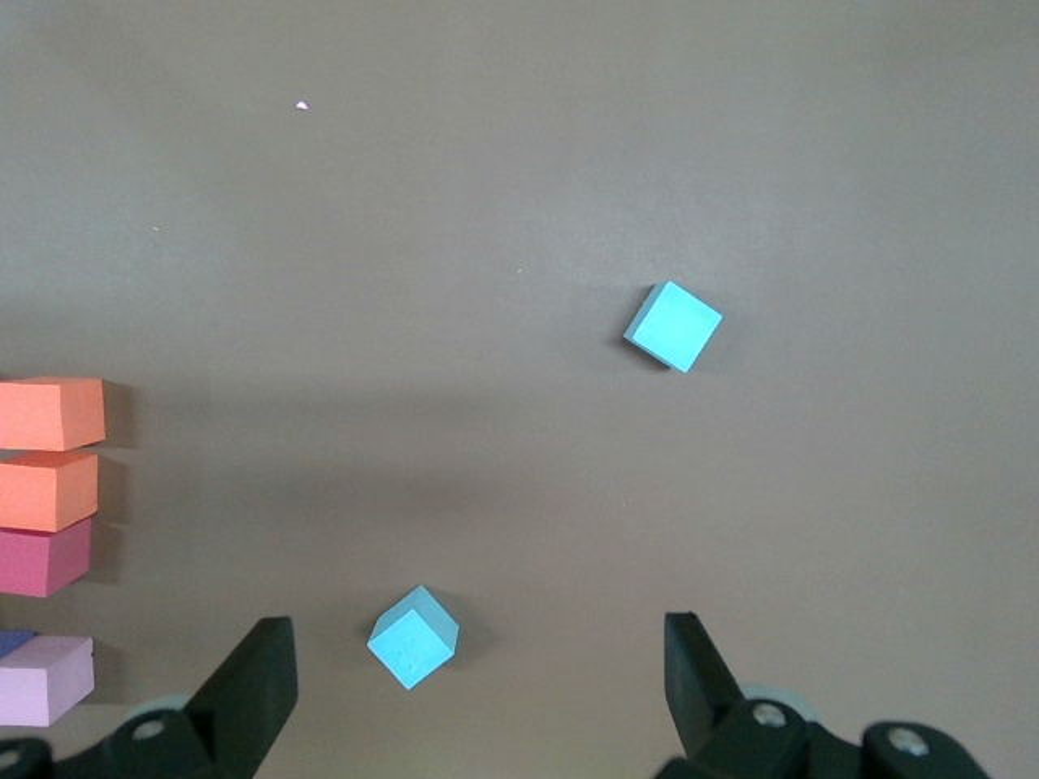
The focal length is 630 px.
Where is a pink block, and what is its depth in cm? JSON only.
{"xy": [49, 674], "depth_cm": 59.3}
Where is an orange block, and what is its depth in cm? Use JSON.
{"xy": [52, 414], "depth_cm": 56.5}
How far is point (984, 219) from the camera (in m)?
0.596
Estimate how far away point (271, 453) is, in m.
0.635
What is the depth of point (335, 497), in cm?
64.0
